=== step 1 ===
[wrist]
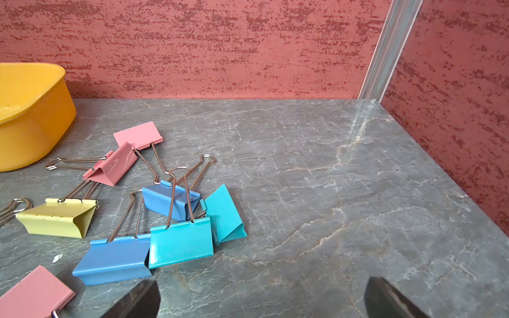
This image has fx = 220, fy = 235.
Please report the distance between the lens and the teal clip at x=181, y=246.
~0.189 m
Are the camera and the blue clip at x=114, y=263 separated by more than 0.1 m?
yes
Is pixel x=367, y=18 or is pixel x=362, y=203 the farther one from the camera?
pixel x=367, y=18
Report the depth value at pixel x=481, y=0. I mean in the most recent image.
~0.284 m
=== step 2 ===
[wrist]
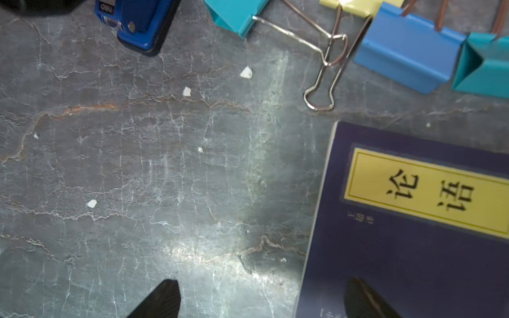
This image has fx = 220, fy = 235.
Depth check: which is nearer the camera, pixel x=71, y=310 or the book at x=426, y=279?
the book at x=426, y=279
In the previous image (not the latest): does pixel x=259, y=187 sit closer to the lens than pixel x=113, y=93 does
yes
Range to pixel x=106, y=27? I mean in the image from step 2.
~0.196 m
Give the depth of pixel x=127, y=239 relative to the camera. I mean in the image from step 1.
~0.201 m
